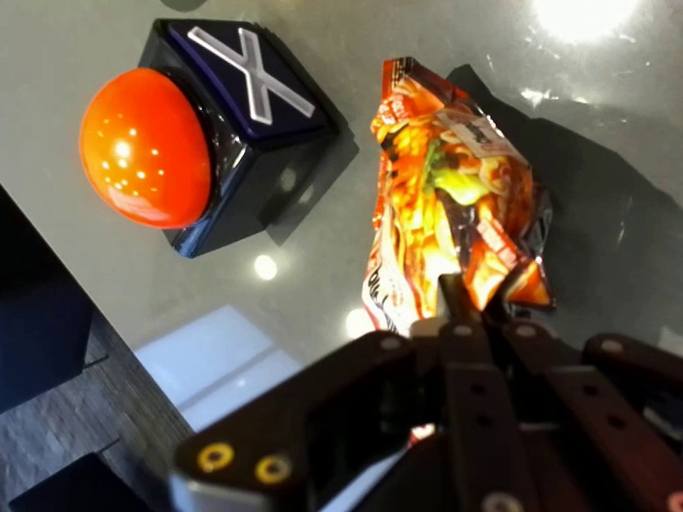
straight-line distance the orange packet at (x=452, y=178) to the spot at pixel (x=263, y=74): 180 mm
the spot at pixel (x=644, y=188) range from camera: 230 mm
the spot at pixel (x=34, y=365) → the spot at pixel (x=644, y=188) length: 2619 mm
